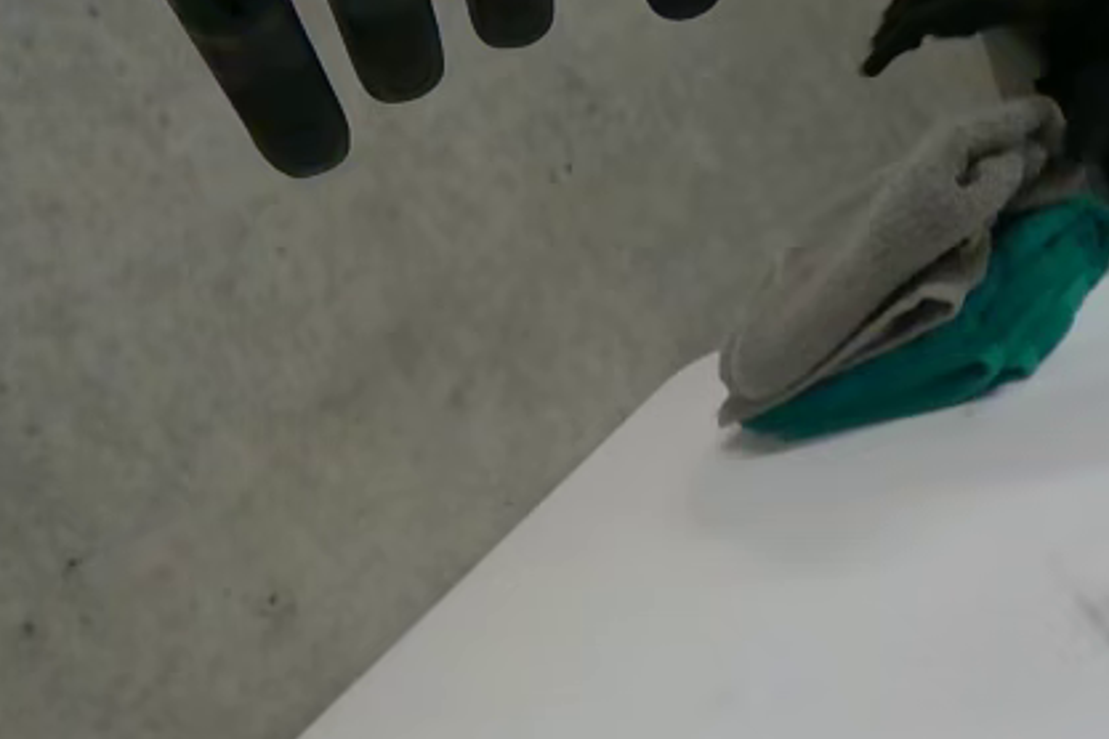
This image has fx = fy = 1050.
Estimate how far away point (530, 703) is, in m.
0.522
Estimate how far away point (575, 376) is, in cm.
88.4
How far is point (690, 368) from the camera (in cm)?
96.2
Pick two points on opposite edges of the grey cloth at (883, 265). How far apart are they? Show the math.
True span ≈ 23.0 cm
Endpoints: (724, 378), (1059, 142)
Apparent span = √((1059 - 724)² + (378 - 142)²) = 410 px
